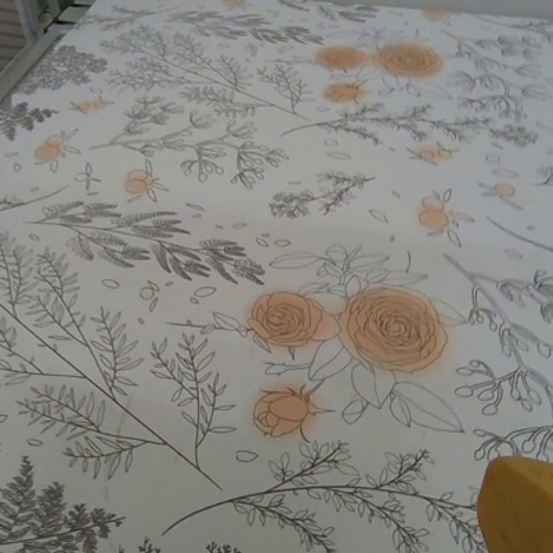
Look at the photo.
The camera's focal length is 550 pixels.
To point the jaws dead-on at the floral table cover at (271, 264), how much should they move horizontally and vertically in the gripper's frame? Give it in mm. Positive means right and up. (25, -20)
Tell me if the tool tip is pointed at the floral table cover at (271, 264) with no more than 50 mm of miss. Yep.
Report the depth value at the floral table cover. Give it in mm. 232
